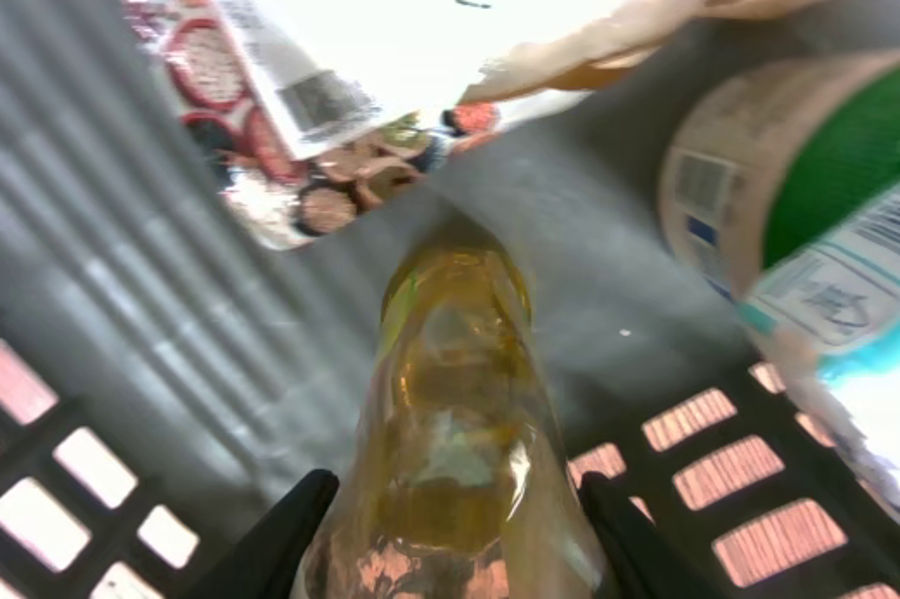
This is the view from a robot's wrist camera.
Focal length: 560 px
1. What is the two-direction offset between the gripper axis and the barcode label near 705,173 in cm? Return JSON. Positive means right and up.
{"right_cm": 6.1, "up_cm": 4.1}
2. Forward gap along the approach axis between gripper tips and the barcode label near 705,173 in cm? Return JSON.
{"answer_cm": 6.4}
